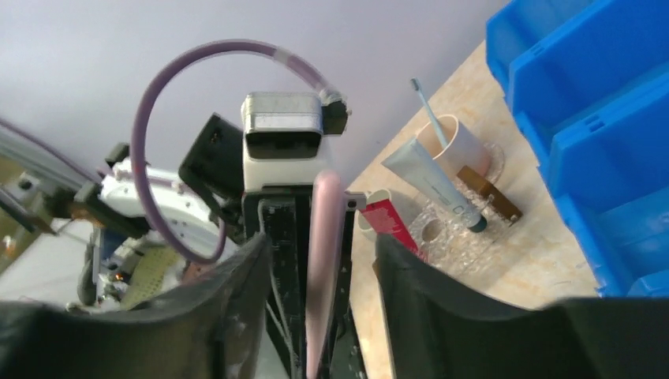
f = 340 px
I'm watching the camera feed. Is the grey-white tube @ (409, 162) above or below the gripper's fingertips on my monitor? above
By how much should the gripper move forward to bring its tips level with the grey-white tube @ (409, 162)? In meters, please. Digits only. 0.20
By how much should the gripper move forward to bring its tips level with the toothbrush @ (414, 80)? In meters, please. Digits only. 0.39
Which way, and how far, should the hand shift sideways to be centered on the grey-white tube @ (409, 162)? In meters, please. right 0.09
